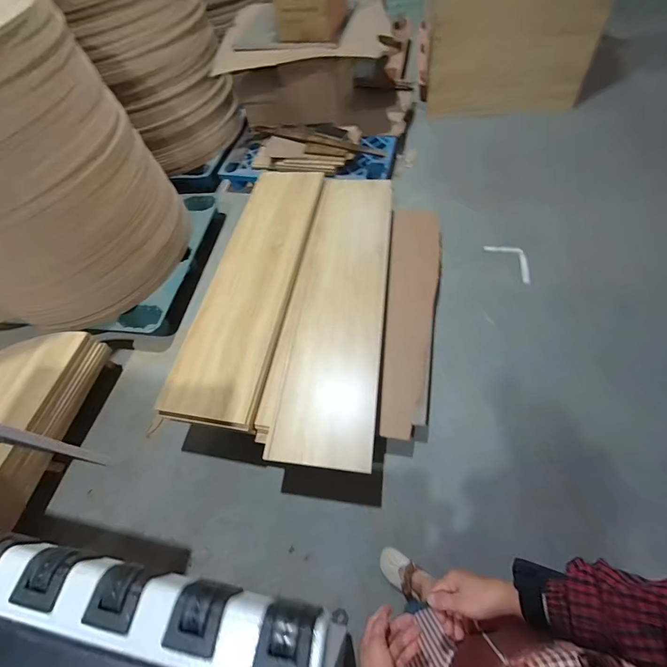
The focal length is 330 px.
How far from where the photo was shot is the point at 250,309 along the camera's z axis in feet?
4.442

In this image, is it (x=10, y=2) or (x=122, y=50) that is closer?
(x=10, y=2)

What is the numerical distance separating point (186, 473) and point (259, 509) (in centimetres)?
35.5

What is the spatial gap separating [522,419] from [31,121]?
2109 millimetres

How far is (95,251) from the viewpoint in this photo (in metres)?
1.455

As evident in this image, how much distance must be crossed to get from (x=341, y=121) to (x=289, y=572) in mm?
2447

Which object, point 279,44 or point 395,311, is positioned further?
point 279,44

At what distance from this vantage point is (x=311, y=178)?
1.725 m

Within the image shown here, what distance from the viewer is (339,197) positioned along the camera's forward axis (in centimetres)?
162.3

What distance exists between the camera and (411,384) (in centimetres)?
129.4

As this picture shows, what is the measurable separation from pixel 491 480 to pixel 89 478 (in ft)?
5.144

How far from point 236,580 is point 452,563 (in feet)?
2.355

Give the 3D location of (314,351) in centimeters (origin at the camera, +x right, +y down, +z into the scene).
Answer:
(-7.4, 7.0, 127.5)

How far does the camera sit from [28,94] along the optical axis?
1116 millimetres

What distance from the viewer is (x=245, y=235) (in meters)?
1.627

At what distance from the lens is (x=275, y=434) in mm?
1137

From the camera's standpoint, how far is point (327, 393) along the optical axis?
1.180 metres

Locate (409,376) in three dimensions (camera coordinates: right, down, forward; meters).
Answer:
(0.301, 0.169, 1.302)

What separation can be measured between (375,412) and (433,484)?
35.8 cm

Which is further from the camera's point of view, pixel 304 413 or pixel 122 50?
pixel 122 50

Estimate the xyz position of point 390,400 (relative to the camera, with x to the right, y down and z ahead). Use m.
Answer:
(0.223, 0.266, 1.296)
